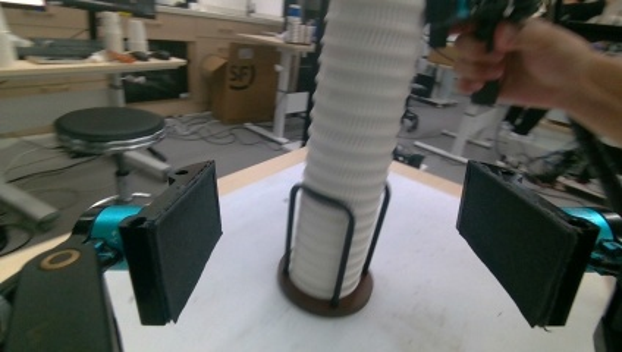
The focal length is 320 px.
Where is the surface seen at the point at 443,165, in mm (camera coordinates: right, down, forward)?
(1075, -86, 2576)

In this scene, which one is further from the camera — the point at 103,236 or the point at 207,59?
the point at 207,59

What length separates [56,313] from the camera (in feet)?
0.153

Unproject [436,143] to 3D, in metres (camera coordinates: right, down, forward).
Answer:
(1.215, -0.317, 3.081)

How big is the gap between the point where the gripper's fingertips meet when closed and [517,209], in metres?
0.054

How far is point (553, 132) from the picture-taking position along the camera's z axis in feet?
13.078

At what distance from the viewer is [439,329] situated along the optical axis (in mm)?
324

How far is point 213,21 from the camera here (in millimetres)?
2617

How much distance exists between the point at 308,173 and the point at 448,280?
0.787 ft

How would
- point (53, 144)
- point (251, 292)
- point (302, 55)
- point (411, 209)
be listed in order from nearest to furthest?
point (251, 292)
point (411, 209)
point (53, 144)
point (302, 55)

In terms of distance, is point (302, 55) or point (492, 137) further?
point (492, 137)

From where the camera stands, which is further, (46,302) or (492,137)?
(492,137)

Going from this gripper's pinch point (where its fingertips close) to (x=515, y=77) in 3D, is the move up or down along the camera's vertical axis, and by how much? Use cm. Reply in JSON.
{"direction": "up", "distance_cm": 10.0}

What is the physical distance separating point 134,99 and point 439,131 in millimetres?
2908

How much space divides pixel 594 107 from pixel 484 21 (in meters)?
0.127

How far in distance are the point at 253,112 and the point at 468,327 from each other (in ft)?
8.537

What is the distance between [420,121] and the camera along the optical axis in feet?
12.232

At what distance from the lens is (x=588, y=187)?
2.279 metres

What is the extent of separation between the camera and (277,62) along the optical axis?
266.1 centimetres

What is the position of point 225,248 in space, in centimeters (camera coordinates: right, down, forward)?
(-10.5, 8.9, 38.8)

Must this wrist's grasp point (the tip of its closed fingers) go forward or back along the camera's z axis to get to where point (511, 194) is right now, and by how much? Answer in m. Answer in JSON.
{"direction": "back", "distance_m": 0.033}

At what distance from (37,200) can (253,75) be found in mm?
1716

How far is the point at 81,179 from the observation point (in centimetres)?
162.9

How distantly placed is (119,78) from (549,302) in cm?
199.4

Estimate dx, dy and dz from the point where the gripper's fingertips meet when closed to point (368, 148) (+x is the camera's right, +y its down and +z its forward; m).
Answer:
(0.036, -0.029, 0.141)

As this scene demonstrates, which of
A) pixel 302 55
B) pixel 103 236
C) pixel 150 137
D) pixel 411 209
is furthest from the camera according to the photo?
pixel 302 55

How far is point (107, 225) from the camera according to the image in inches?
2.91
